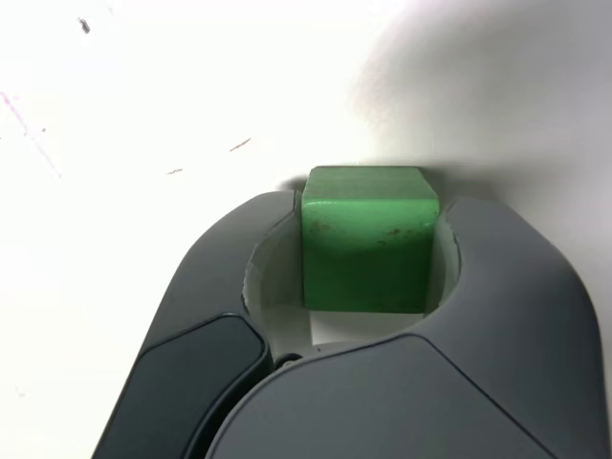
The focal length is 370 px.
The camera is separated from the green cube at pixel x=368, y=236 by 11 cm.
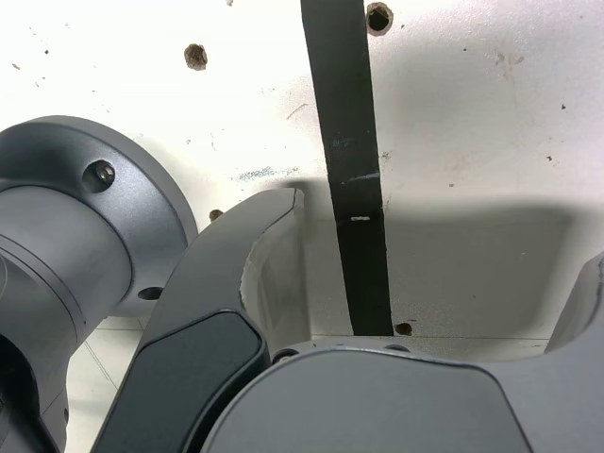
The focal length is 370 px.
The camera is separated from the surface at x=365, y=22 by 12 cm.
